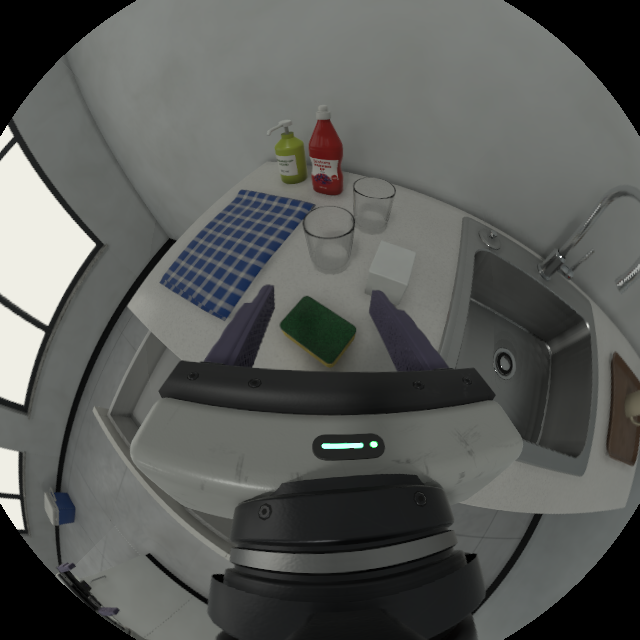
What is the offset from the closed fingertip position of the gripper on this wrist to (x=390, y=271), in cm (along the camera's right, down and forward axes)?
(9.8, -5.0, 9.5)

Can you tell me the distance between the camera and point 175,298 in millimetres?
389

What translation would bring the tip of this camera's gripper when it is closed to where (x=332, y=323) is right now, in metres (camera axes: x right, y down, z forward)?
(0.015, 0.025, 0.100)

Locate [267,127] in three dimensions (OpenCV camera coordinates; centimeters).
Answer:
(-15.9, -58.2, 48.1)

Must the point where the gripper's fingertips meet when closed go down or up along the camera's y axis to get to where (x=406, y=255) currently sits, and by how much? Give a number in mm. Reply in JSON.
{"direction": "up", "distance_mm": 79}

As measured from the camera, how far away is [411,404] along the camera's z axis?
6.5 cm

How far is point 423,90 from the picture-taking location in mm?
242

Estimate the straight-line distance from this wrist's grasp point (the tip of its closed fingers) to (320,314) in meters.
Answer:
0.108

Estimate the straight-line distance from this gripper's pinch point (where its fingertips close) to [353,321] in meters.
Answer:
0.145

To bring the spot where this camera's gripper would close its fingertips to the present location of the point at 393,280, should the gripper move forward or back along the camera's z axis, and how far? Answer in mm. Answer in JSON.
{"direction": "forward", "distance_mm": 90}

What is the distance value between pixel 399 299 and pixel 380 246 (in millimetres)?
88

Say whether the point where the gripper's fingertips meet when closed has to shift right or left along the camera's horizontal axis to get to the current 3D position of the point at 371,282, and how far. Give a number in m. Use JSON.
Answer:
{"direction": "right", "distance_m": 0.075}

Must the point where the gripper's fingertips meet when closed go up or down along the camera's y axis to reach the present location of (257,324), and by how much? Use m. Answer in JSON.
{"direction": "down", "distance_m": 0.023}

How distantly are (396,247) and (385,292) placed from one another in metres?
0.074

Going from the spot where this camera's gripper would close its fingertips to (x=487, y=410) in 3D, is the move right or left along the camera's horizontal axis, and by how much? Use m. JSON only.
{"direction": "right", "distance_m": 0.057}

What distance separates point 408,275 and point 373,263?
0.054 metres

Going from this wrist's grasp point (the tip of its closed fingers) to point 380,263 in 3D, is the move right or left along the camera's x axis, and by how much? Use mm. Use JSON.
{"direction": "right", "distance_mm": 86}

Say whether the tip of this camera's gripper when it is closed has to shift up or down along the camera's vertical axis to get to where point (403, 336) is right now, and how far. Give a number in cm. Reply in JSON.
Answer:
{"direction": "down", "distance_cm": 3.0}

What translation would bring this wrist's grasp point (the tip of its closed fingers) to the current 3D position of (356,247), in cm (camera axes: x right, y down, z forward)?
(6.7, -11.8, 19.8)

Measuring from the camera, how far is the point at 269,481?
1.61 inches
